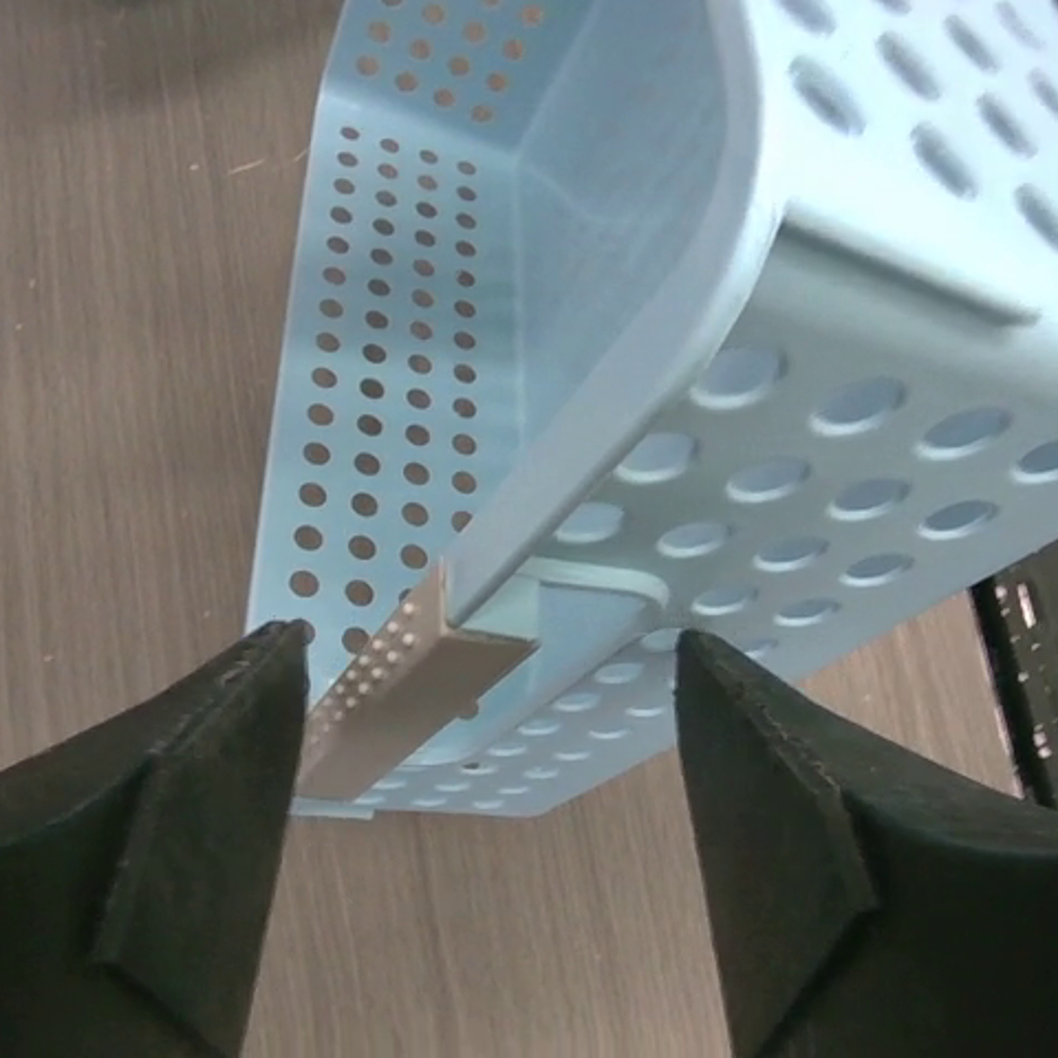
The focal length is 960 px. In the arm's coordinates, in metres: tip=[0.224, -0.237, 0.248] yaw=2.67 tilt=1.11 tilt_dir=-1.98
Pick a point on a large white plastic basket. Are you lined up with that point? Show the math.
Large white plastic basket: at (754, 336)
Spot straight below the gripper: (488, 648)
Offset right in the picture ~ 0.033 m
Offset up in the picture ~ 0.019 m
Picture right, in the arm's axes = (cos(yaw), sin(yaw)) = (cos(2.67), sin(2.67)) = (-0.891, 0.454)
Picture up, in the arm's axes = (-sin(yaw), cos(yaw)) = (-0.454, -0.891)
Move = offset right * picture right + offset up * picture up = 0.033 * (-0.891, 0.454) + 0.019 * (-0.454, -0.891) = (-0.038, -0.002) m
Goal = tip + move = (0.224, -0.237) + (-0.038, -0.002) = (0.186, -0.239) m
Length of the move = sqrt((-0.038)**2 + (-0.002)**2) = 0.038 m
Lined up (within 0.02 m)? 0.038 >= 0.02, so no
